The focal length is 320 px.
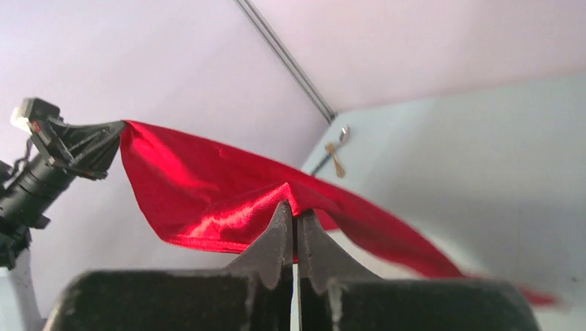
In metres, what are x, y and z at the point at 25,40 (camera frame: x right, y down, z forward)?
(-0.589, -0.275, 0.718)

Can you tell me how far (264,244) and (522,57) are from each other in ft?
2.665

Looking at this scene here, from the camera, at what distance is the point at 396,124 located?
88.2 cm

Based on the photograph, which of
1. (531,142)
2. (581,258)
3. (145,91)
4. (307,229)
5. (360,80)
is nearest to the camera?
(307,229)

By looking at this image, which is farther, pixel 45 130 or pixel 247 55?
pixel 247 55

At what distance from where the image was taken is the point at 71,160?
1.445 ft

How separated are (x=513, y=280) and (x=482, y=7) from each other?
53.3 cm

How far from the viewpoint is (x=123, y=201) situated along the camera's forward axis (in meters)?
0.837

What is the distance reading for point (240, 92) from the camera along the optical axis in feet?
3.370

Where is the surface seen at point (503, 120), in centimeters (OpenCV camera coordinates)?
(43.5, -9.3, 65.3)

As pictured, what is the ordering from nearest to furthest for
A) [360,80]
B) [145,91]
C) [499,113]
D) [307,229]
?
[307,229], [499,113], [145,91], [360,80]

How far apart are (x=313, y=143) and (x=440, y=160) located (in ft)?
1.892

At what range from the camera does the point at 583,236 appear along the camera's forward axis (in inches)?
16.91

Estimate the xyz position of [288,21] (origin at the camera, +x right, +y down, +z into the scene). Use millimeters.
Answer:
(-14, -437, 985)

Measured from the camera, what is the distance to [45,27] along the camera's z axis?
0.738m

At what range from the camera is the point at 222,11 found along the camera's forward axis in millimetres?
985

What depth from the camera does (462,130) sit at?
70.9 cm

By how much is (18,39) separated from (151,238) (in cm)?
54.7

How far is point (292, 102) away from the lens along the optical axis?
3.751 ft

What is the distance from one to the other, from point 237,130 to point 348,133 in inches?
13.77

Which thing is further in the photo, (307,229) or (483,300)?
(307,229)

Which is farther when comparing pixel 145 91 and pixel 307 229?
pixel 145 91

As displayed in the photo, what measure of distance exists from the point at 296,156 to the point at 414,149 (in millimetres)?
483
